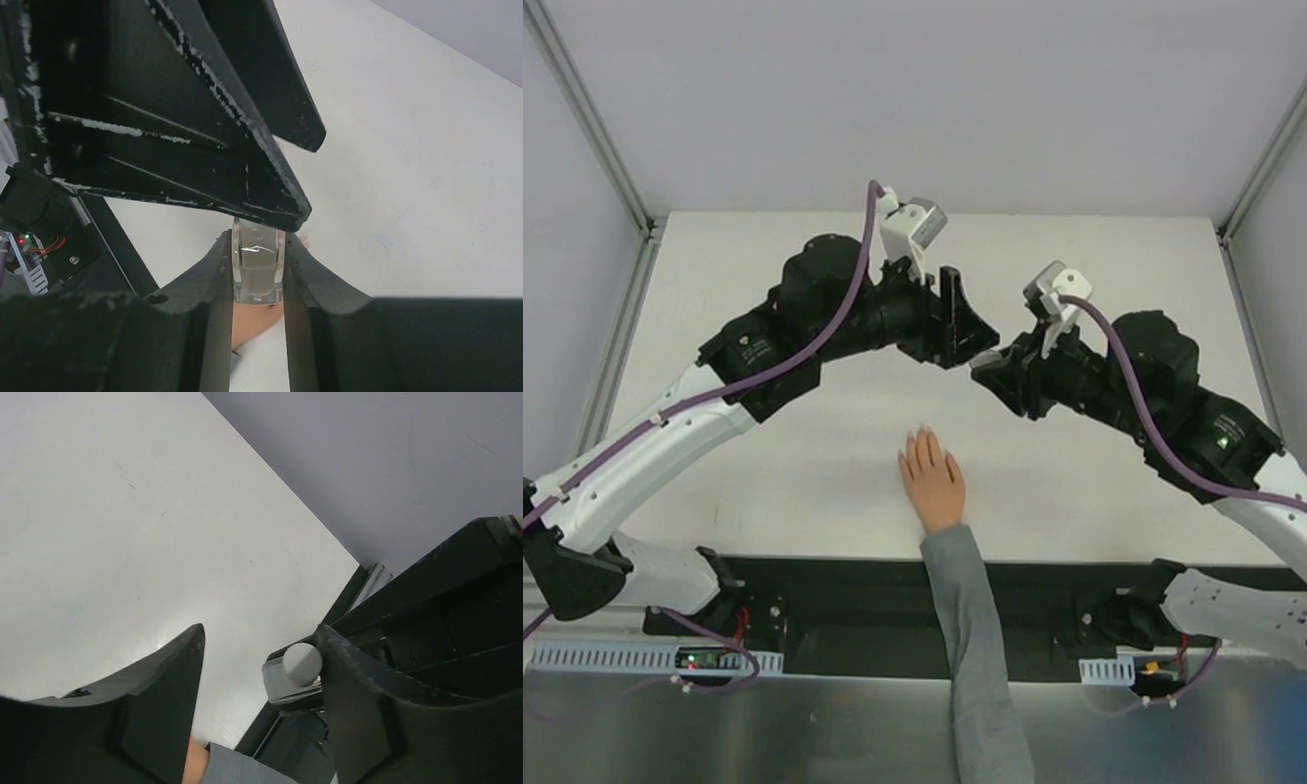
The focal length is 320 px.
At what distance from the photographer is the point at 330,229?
0.493 m

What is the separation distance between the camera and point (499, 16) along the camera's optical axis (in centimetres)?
53.5

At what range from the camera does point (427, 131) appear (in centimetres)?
55.2

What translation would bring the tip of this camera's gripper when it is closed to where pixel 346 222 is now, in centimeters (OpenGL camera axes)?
(13.1, -1.7, -34.7)

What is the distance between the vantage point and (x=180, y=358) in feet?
0.189

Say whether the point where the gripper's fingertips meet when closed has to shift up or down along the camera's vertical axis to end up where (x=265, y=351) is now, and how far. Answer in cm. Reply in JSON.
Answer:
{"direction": "down", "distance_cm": 18.6}

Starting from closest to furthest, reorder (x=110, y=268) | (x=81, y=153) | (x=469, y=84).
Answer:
(x=81, y=153) < (x=110, y=268) < (x=469, y=84)

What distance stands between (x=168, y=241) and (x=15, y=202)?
21.0 cm

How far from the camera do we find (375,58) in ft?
2.089

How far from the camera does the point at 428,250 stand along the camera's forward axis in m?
0.464

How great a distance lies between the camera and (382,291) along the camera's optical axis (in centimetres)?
44.6

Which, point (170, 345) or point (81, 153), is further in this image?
point (81, 153)

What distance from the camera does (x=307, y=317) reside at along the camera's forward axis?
0.201ft

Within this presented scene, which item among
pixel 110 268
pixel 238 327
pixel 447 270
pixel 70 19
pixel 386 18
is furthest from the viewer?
pixel 386 18

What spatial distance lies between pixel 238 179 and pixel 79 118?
4.9 centimetres

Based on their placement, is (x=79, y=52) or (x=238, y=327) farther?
(x=238, y=327)

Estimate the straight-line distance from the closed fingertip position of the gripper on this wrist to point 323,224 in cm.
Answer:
36.2

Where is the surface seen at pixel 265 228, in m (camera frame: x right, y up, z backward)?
(0.001, -0.011, -0.117)

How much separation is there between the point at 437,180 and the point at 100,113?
53.4cm

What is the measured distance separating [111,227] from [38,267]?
128 mm

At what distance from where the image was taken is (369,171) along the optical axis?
0.529 metres

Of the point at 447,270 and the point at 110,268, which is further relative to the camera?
the point at 110,268

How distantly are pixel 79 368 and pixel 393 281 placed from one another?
47.8 cm

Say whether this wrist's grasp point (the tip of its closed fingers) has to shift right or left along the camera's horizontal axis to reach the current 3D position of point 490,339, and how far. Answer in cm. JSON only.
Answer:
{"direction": "right", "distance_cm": 2.4}

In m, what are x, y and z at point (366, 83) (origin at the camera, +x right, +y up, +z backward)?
(0.200, 0.224, -0.611)

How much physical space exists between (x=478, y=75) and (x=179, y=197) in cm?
69.3

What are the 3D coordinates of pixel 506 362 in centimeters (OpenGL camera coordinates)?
(2.3, -1.5, -3.0)
